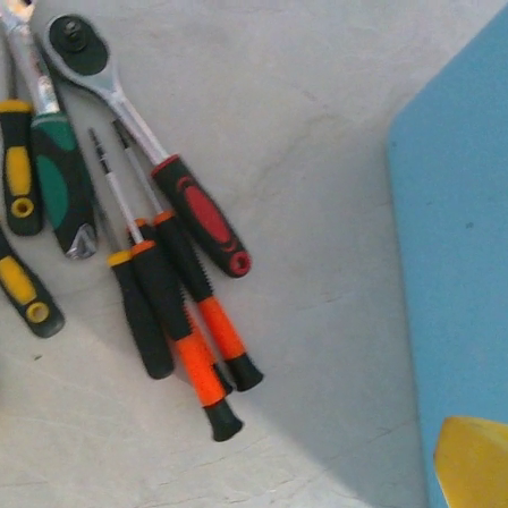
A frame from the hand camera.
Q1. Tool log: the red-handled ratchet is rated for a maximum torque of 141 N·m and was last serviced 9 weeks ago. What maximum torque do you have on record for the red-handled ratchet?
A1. The red-handled ratchet is rated for a maximum torque of 141 N·m.

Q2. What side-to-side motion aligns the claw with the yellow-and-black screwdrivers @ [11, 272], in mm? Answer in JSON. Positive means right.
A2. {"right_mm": -85}

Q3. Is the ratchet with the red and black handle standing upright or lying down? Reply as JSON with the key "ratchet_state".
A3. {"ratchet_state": "lying down"}

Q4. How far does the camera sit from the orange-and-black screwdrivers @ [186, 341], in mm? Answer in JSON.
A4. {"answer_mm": 199}

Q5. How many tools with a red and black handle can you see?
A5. Just one

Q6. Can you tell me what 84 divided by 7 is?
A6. It's 12

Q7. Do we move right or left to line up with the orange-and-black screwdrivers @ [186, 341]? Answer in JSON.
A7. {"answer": "left"}

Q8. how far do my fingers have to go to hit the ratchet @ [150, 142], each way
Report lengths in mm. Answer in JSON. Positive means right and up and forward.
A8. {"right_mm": -29, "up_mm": 35, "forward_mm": 152}

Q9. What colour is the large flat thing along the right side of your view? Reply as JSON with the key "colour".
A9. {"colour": "blue"}

